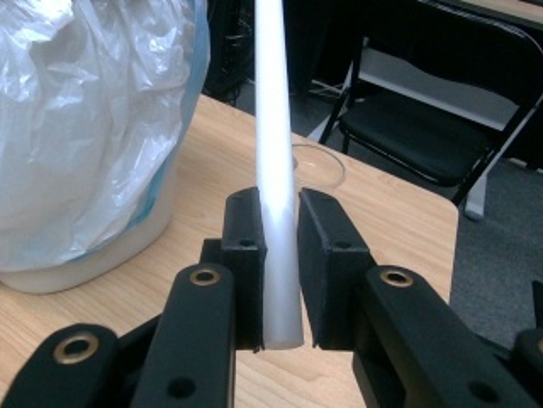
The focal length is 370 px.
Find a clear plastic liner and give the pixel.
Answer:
[36,119]

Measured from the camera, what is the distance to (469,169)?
1.010m

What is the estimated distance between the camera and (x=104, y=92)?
19.8 centimetres

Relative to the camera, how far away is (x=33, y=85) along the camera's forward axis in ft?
0.536

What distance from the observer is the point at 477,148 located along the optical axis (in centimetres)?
108.1

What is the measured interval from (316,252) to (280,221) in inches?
0.89

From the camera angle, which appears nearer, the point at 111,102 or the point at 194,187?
the point at 111,102

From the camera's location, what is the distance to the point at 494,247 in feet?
4.874

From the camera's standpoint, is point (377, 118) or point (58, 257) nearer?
point (58, 257)

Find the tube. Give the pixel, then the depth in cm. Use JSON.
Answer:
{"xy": [277, 170], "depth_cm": 11.7}

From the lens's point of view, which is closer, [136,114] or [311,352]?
[136,114]

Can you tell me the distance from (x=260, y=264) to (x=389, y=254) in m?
0.390

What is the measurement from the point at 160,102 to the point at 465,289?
1318 mm

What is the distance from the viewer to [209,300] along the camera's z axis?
64 millimetres

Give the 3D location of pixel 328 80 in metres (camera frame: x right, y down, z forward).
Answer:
(0.317, -0.698, 2.122)

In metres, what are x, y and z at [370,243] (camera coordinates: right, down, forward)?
(0.115, 0.047, 0.445)

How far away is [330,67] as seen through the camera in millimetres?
2068

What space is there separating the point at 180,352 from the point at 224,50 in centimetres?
190.7

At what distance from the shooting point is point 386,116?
1119mm
